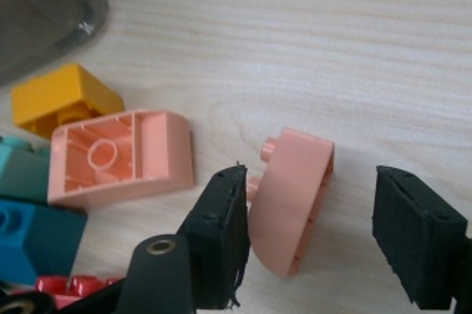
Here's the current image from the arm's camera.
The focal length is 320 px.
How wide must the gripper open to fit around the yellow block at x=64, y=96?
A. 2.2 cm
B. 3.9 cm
A. 2.2 cm
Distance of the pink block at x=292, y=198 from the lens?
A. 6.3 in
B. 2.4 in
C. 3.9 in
C. 3.9 in
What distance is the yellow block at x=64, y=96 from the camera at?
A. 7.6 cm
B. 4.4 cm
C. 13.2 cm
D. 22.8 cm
C. 13.2 cm
